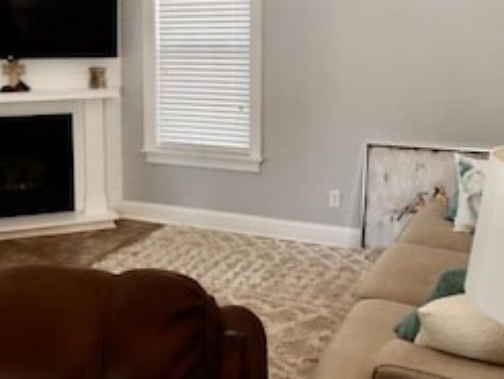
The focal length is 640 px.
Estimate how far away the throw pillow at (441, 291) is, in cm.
205.3
